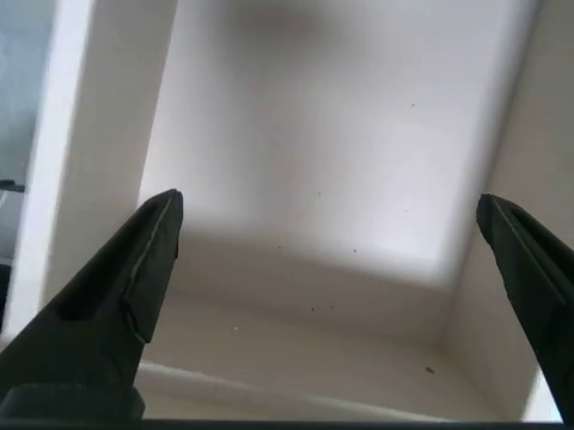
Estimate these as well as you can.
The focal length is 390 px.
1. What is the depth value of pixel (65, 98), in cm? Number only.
22.8
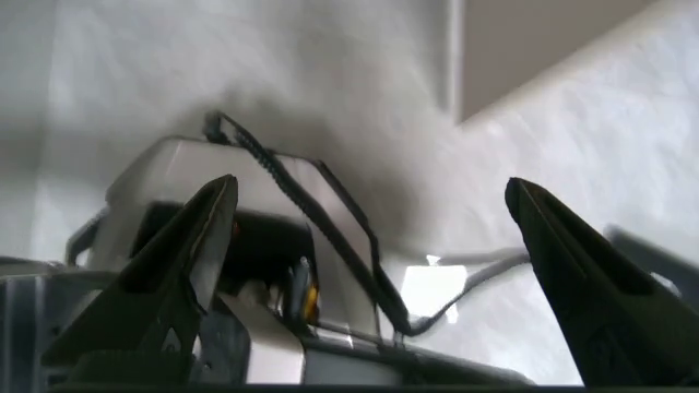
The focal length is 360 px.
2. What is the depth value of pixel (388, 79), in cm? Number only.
76.1
